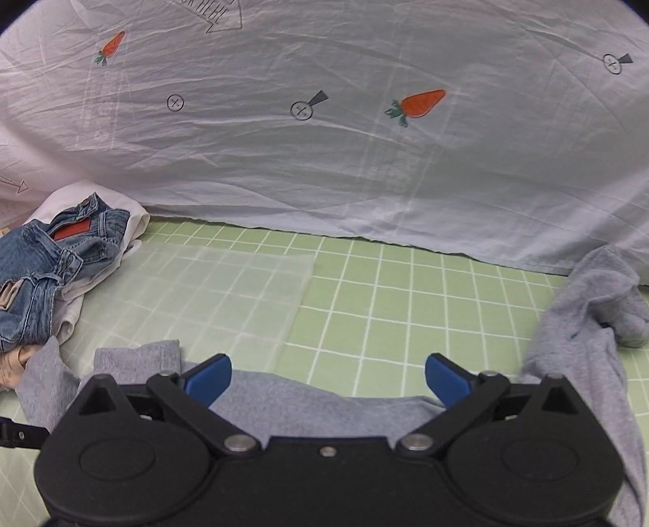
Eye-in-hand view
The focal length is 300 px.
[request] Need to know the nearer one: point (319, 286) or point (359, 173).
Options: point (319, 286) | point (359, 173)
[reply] point (319, 286)
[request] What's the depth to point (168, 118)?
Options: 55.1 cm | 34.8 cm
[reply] 34.8 cm
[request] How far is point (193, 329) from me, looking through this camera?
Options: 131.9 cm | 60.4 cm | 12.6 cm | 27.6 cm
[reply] 27.6 cm
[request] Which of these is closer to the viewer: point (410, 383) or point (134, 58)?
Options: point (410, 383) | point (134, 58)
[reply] point (410, 383)
